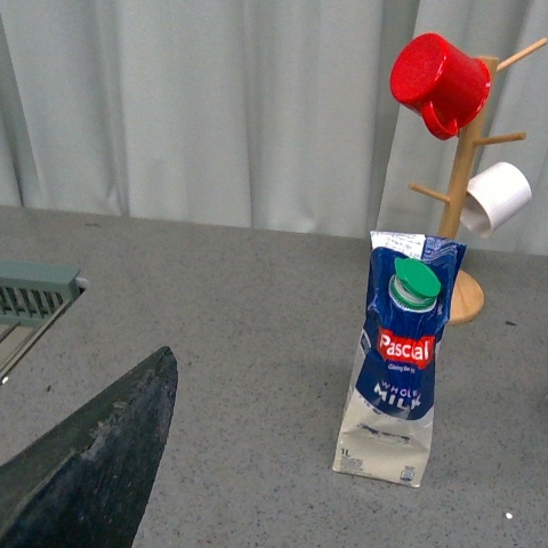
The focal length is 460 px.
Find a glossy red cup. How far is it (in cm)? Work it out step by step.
Pixel: (440, 82)
Edges: (404, 48), (475, 114)
Span in the image = √((475 - 404)² + (114 - 48)²) = 97 px
Real span ≈ 9.0 cm
Distance from the camera = focal length × real span / span in the image = 460 × 9.0 / 97 = 42.7 cm
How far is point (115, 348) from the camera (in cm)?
49.0
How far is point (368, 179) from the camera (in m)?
0.66
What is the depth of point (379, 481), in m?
0.38
